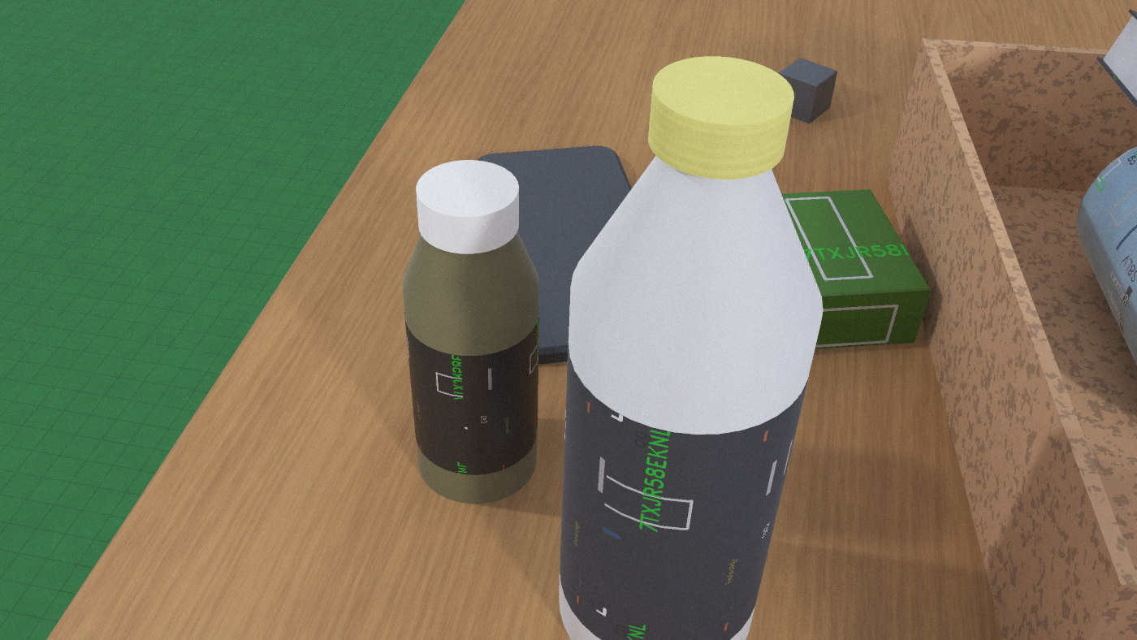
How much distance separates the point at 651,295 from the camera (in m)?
0.244

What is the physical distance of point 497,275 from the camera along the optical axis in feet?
1.064

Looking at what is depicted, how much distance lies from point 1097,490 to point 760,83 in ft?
0.492

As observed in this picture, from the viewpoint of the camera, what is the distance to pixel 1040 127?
51.6 cm

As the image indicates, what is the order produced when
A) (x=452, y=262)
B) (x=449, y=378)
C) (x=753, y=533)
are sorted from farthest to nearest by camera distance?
(x=449, y=378)
(x=452, y=262)
(x=753, y=533)

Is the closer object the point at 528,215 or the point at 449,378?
the point at 449,378

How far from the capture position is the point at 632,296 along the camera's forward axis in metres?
0.247

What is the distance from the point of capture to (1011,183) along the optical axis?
53.7 cm

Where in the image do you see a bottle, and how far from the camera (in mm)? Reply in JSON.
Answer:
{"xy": [473, 335], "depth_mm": 329}

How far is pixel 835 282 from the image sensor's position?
43.3cm

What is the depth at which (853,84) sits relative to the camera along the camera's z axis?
61.9 centimetres

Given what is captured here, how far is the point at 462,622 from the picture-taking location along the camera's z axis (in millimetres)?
343

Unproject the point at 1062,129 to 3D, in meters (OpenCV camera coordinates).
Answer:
(0.233, -0.090, 0.516)

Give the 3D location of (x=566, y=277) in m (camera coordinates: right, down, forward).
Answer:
(-0.001, -0.018, 0.464)

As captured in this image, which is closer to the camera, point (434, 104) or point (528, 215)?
point (528, 215)

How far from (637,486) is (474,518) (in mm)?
116

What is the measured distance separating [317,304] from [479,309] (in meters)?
0.154

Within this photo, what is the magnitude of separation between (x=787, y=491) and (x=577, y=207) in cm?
17.8
